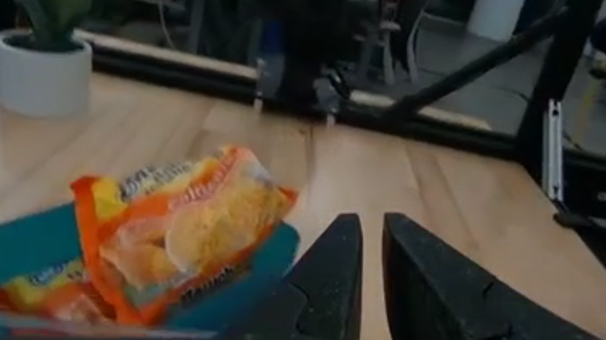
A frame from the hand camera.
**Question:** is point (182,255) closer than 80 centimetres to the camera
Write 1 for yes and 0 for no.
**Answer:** 1

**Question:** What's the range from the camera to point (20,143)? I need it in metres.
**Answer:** It's roughly 0.537 metres from the lens.

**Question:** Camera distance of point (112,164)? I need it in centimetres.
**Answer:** It's about 53.9 centimetres away.

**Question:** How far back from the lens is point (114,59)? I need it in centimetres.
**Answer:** Approximately 78.7 centimetres.

